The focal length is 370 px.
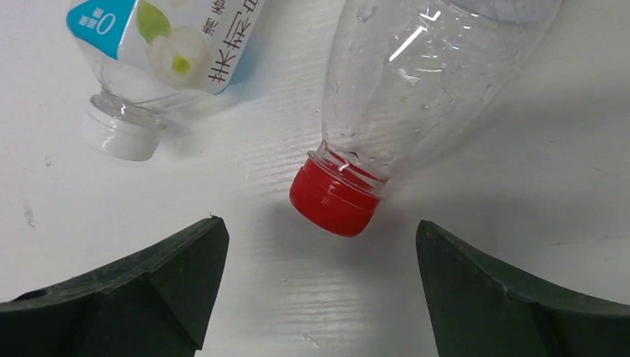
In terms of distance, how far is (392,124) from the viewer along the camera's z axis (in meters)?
0.12

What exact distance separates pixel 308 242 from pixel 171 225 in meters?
0.08

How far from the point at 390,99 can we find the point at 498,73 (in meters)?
0.03

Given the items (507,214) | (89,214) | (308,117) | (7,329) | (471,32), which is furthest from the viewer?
(89,214)

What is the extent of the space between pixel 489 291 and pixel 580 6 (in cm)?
13.0

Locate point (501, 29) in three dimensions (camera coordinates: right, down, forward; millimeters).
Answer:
(55, -44, 106)

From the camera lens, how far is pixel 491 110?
0.500 ft

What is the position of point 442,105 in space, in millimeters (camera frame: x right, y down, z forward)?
(41, -23, 118)

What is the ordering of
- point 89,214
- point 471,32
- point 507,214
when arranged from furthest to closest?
point 89,214 > point 507,214 > point 471,32

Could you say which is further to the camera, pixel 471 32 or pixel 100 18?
pixel 100 18

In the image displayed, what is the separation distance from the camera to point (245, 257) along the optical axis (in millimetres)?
189

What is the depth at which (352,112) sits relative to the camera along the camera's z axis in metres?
0.13

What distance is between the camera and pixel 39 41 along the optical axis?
0.713 feet

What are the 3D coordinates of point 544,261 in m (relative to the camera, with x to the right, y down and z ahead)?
(0.096, 0.035, 0.150)

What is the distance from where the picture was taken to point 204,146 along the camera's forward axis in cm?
19.2

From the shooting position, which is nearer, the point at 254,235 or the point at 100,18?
the point at 100,18

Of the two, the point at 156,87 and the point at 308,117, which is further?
the point at 308,117

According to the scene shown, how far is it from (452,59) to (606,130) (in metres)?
0.08

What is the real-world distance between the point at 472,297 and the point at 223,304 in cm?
14.2

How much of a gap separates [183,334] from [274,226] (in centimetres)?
7.9

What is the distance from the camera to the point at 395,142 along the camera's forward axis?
12.5 centimetres

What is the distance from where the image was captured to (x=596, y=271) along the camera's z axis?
5.68 inches

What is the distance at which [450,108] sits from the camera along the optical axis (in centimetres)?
11.8
